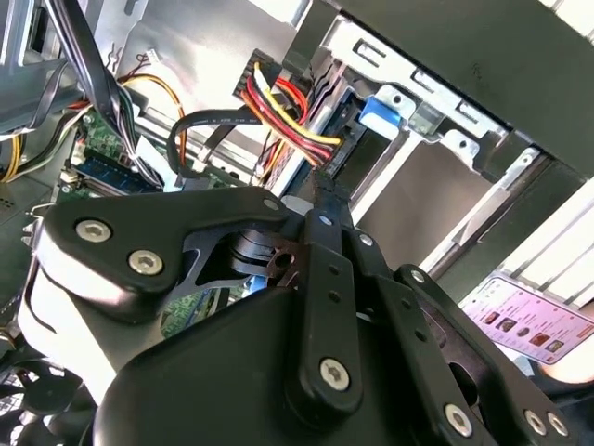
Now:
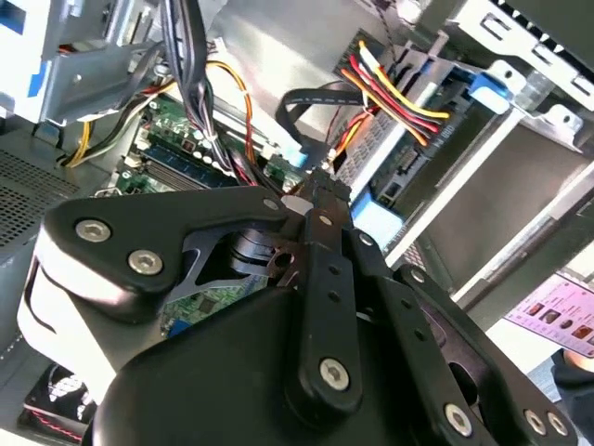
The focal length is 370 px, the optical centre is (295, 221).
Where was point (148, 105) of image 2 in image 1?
[80, 119]
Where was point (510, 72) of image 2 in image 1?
[398, 96]
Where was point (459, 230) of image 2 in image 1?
[392, 247]
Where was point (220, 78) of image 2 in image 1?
[154, 91]
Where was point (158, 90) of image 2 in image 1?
[87, 105]
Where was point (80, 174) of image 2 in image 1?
[18, 188]
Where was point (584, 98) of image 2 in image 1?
[471, 126]
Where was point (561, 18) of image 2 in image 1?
[432, 46]
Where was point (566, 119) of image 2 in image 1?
[462, 144]
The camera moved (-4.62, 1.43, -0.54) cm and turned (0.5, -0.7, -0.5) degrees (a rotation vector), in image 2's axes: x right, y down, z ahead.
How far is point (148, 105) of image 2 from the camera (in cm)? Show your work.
In image 1: (80, 119)
Lens distortion: small
Corrected for the turn = (80, 119) rotated by (-0.5, 0.7, 0.5) degrees = (87, 121)
Shift in x = 87 - 148 = -61 px
Pixels from centre = 87 - 295 = -208 px
Depth = (focal length * move right - pixels from centre * move ahead) / shift = (370 * (-4.62) - (-208) * (-0.54)) / (-61) = (-1709.4 - 112.32) / (-61) = -1821.72 / (-61) = 29.9 cm
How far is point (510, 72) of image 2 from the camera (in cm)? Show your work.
In image 1: (398, 96)
Lens distortion: small
Corrected for the turn = (398, 96) rotated by (-0.5, 0.7, 0.5) degrees = (404, 100)
Shift in x = 404 - 510 = -106 px
Pixels from centre = 404 - 295 = 109 px
Depth = (focal length * move right - pixels from centre * move ahead) / shift = (370 * (-4.62) - 109 * (-0.54)) / (-106) = (-1709.4 - (-58.86)) / (-106) = -1650.54 / (-106) = 15.6 cm
